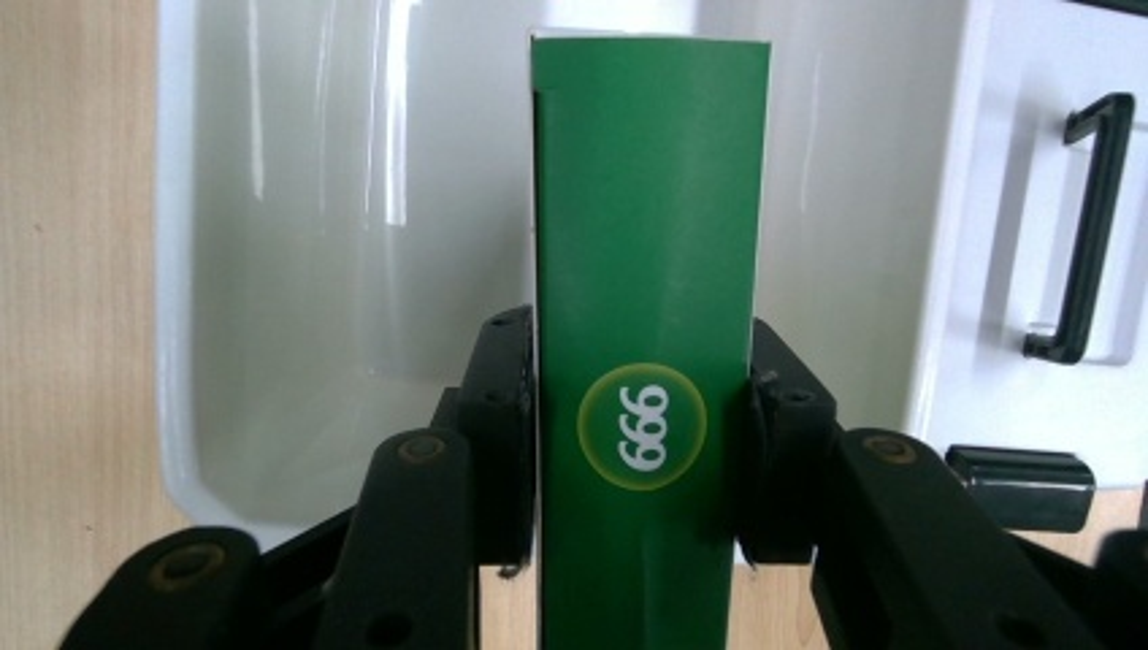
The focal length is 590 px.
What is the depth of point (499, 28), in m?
0.237
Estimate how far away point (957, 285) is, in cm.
25.2
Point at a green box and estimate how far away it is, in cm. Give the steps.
Position in the image: (648, 101)
Endpoints: (540, 343), (748, 343)
Apparent size = 748 - 540 = 208 px
True size ≈ 2.8 cm
Distance from the camera = focal length · true size / apparent size = 590 · 2.8 / 208 = 7.9 cm
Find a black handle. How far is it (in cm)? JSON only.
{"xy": [1106, 117], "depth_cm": 21.9}
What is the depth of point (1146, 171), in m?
0.259
